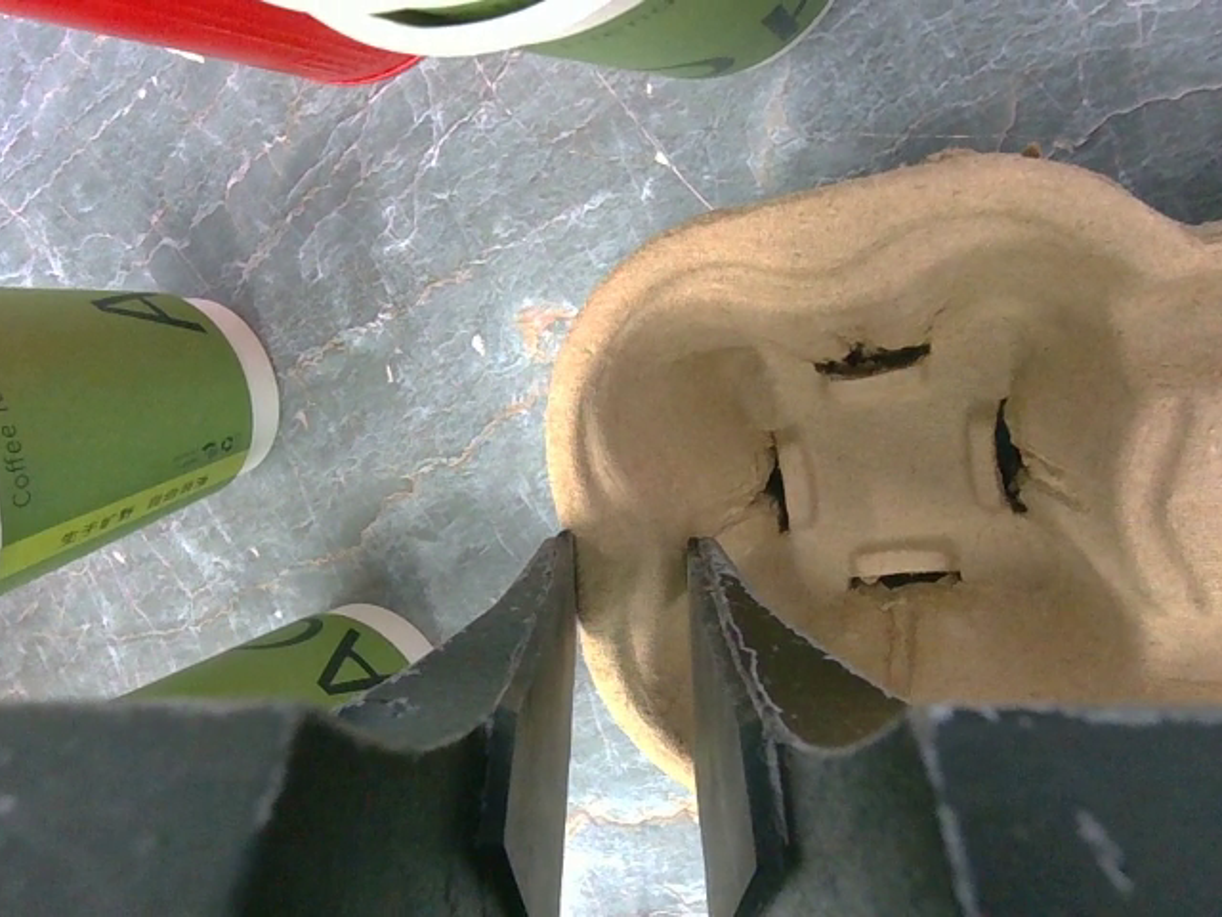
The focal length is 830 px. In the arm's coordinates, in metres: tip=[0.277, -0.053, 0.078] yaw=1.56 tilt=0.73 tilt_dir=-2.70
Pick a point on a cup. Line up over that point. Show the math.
Cup: at (52, 411)
Spot straight below the gripper: (632, 554)
Error right in the picture ≈ -0.144 m
Error up in the picture ≈ 0.016 m
Picture right, in the arm's axes = (cos(yaw), sin(yaw)) = (cos(1.56), sin(1.56)) = (0.011, 1.000)
Picture up, in the arm's axes = (-sin(yaw), cos(yaw)) = (-1.000, 0.011)
Move = error right · picture right + error up · picture up = -0.144 · (0.011, 1.000) + 0.016 · (-1.000, 0.011) = (-0.018, -0.144) m
Target = tip + move = (0.277, -0.053) + (-0.018, -0.144) = (0.259, -0.197) m
Distance to move = √((-0.018)² + (-0.144)²) = 0.145 m
Lined up before the move (within 0.02 m)? 0.145 ≥ 0.02, so no
